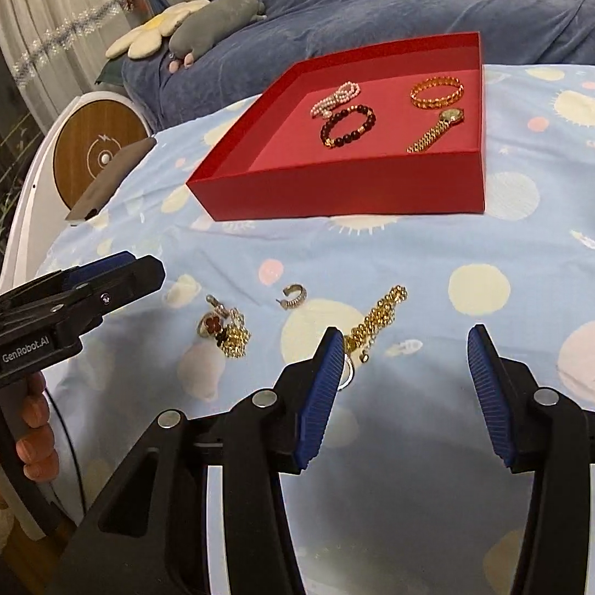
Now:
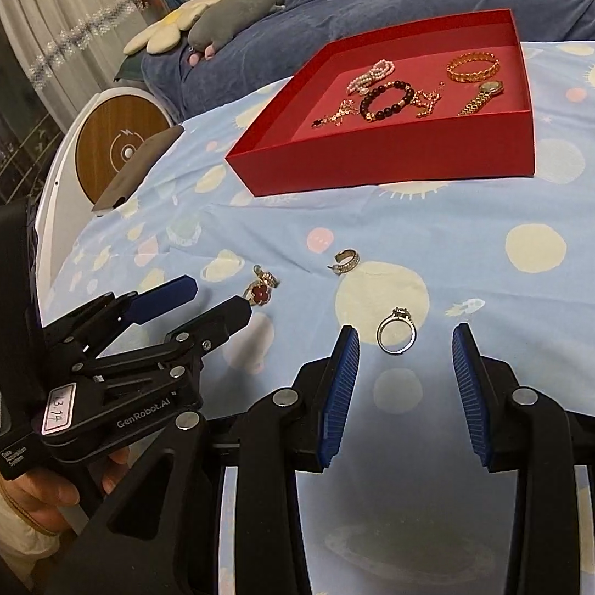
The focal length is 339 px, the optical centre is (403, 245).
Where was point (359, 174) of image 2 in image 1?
[314, 205]
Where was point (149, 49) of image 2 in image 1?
[131, 54]
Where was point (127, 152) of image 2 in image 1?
[104, 159]
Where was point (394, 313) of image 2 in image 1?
hidden
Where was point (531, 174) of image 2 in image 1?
[481, 211]
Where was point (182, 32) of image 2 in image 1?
[164, 37]
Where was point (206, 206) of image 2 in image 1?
[170, 227]
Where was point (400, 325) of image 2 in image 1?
hidden
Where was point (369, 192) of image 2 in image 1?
[320, 225]
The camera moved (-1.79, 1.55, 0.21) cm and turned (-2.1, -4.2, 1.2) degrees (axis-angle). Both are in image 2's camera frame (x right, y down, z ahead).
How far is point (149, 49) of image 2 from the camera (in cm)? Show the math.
Same point in image 1: (131, 54)
Lens distortion: too large to triangulate
Estimated depth ~ 88.0 cm
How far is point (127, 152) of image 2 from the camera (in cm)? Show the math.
Same point in image 1: (104, 159)
Lens distortion: too large to triangulate
Estimated depth ~ 87.6 cm
